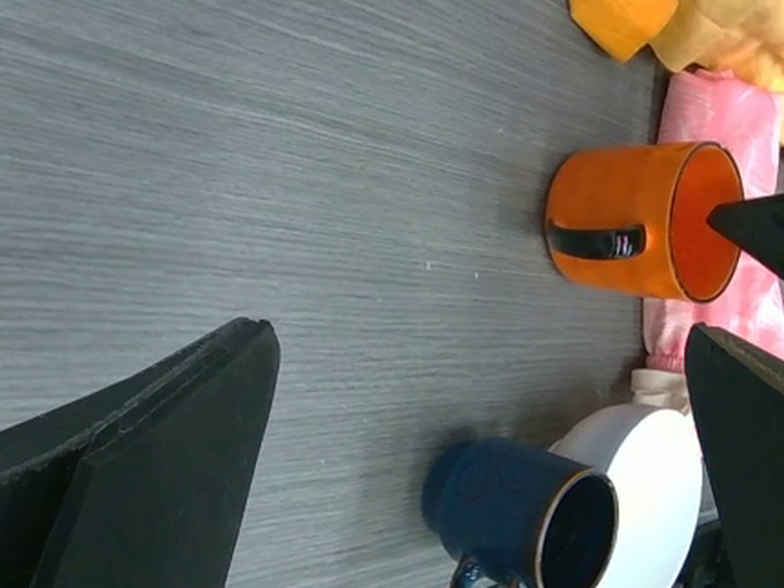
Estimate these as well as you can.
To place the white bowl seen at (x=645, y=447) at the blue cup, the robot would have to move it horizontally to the left in the image.
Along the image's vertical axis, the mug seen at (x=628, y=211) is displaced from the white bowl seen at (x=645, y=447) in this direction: up.
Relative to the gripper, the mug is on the right.
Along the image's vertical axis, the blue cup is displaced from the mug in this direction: down.
